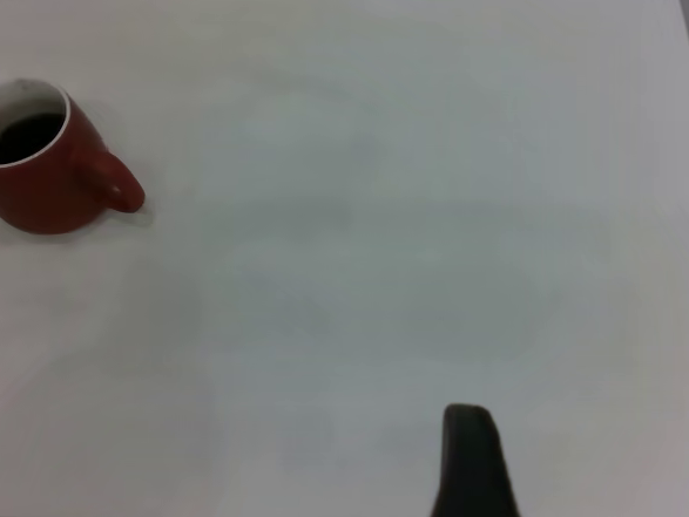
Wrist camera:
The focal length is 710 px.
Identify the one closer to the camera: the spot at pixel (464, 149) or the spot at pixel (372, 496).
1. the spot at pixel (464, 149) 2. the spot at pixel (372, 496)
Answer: 2
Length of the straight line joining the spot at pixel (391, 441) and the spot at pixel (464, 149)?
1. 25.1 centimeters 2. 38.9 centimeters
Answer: 1
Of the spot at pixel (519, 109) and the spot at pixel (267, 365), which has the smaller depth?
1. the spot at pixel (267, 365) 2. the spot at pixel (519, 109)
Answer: 1
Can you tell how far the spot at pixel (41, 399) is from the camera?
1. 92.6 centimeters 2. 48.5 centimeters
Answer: 2
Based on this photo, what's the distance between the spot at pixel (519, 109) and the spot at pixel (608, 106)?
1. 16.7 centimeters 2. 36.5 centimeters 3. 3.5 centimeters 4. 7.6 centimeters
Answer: 4
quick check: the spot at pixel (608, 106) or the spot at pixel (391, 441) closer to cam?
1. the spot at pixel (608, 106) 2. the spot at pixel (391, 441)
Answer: 2
